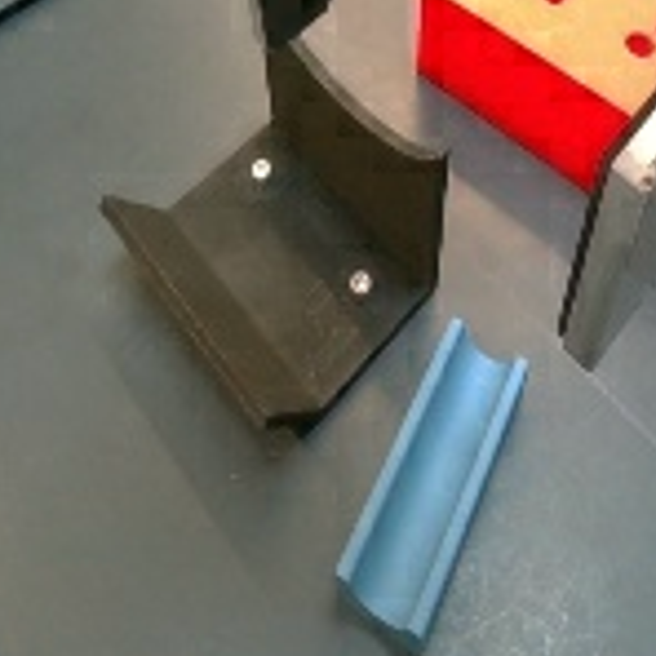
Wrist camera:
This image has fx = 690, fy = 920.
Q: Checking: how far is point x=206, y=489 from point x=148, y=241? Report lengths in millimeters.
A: 87 millimeters
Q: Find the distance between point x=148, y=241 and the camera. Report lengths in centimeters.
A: 32.0 centimeters
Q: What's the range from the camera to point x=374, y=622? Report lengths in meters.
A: 0.277 meters
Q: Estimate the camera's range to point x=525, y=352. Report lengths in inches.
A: 12.6 inches
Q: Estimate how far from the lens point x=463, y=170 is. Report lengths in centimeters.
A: 36.8 centimeters
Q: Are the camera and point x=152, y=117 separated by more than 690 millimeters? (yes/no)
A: No
